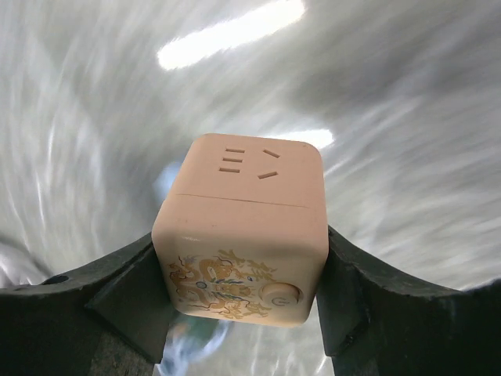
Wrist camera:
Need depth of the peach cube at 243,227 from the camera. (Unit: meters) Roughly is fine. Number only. 0.10
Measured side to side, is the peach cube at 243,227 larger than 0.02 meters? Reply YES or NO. YES
